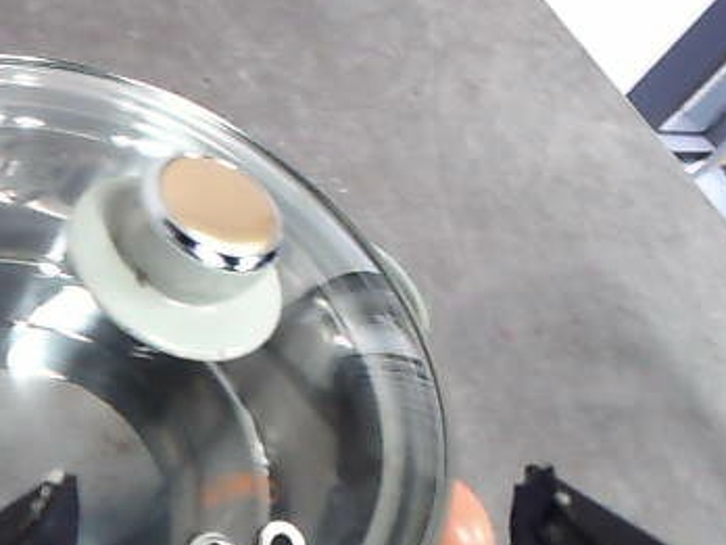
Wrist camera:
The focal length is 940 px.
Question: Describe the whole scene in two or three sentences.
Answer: A round, clear glass lid with a pale green and tan knob fills the left side of the view, above a grey surface. Dark gripper parts show along the bottom edge, and a rounded orange-pink object peeks out beside the glass. Beyond the edge of the surface, the top right corner shows a bright white area and some blue-grey structures.

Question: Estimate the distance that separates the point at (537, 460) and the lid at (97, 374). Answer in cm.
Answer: I'd say 30 cm.

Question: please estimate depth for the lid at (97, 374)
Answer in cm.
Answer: I'd estimate 40 cm.

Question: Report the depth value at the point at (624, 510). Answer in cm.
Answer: Close to 61 cm.

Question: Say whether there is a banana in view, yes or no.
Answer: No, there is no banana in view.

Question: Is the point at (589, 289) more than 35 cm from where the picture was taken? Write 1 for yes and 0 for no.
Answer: 1

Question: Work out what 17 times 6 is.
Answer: It's 102.

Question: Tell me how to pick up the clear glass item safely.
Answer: Grip it firmly by its knob, lift it slowly and keep it level so the glass doesn't knock against anything.

